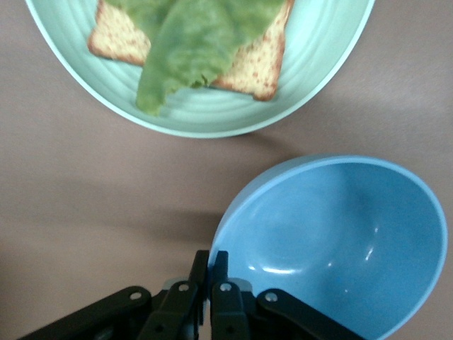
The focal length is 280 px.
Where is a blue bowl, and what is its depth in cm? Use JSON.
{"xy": [342, 231], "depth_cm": 19.0}
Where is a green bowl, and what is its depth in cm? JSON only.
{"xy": [324, 28], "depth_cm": 17.1}
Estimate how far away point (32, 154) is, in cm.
20.3
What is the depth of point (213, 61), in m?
0.149
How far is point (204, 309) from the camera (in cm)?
13.8
